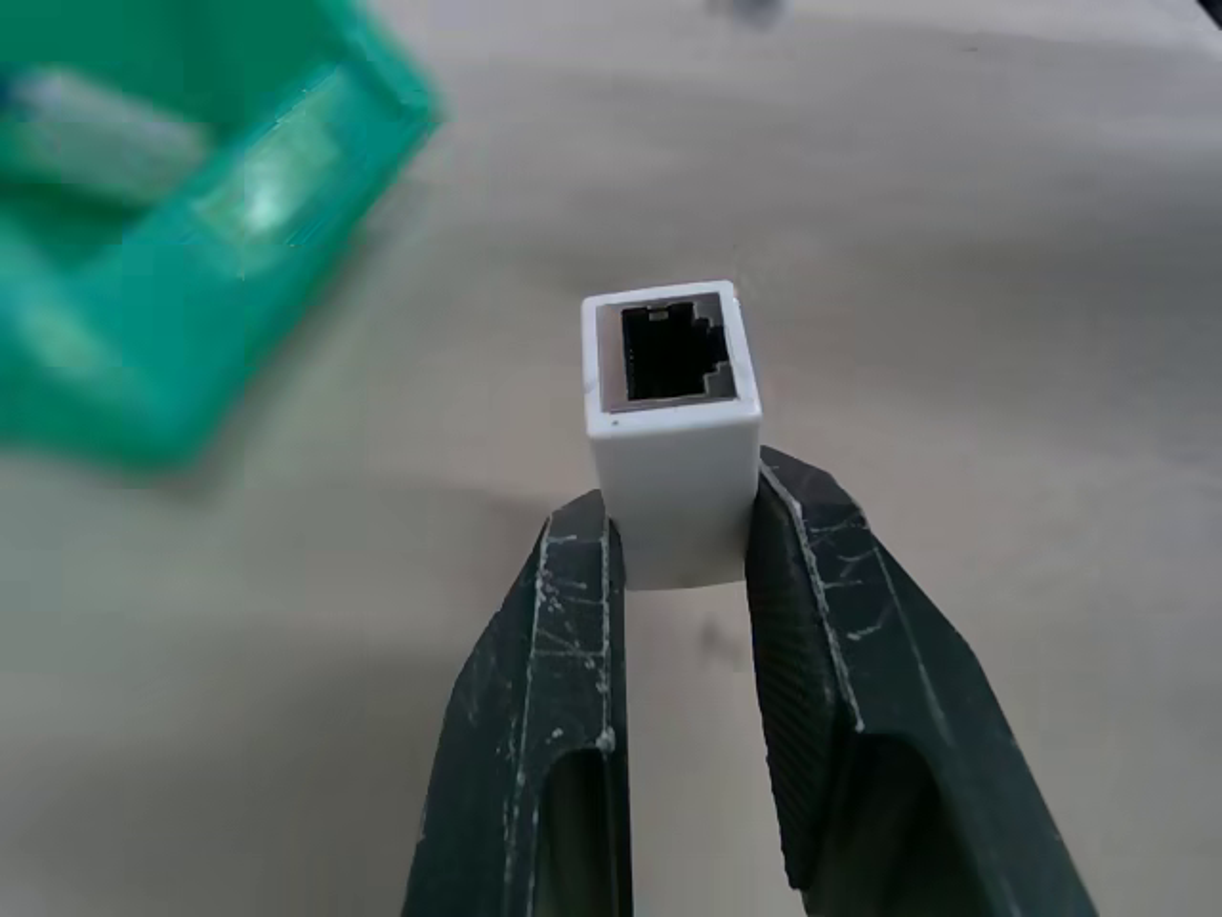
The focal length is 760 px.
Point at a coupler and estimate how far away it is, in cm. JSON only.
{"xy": [667, 425], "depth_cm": 7.8}
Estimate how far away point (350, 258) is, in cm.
18.4
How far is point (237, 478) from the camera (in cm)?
13.9
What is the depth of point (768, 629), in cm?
7.7
